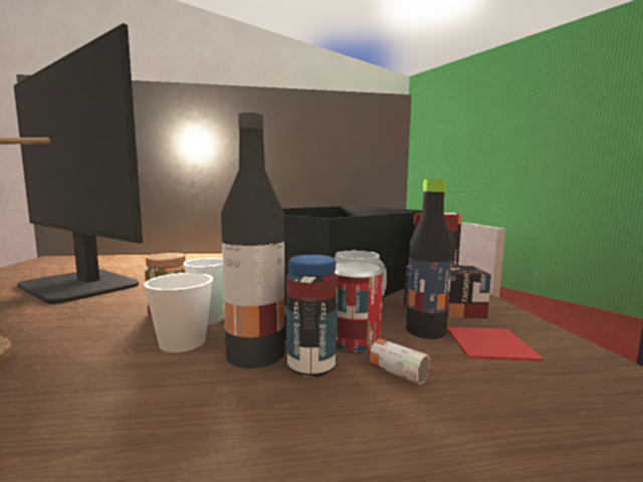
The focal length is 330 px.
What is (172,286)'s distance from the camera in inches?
19.17

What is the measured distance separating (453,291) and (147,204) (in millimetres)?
965

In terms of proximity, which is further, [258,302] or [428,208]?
[428,208]

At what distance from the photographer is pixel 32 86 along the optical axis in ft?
2.461

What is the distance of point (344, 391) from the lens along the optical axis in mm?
358

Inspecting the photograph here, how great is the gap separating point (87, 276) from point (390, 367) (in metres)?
0.685

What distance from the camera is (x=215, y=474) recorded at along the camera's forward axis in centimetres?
25.1

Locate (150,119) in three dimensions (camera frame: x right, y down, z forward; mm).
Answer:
(-538, -380, 1044)

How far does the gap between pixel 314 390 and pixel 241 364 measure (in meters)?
0.100

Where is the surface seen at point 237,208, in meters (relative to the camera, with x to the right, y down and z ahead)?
(-0.095, -0.037, 0.377)

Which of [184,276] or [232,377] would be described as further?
[184,276]

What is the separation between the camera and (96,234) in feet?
2.128

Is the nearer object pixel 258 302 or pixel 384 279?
pixel 258 302

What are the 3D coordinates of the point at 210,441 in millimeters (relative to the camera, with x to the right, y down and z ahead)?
(-95, 171, 284)

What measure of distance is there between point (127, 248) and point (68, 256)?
173 mm

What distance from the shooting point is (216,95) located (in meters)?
1.059

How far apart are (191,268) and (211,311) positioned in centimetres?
7.7

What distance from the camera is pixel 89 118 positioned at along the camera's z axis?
0.609m

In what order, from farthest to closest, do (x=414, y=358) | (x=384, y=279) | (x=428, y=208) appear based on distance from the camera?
(x=384, y=279) → (x=428, y=208) → (x=414, y=358)

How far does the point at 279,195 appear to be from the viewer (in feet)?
3.711

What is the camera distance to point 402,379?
0.382 m

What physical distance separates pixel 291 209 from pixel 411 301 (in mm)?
456

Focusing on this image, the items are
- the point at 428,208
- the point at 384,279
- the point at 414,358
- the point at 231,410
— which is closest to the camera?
the point at 231,410
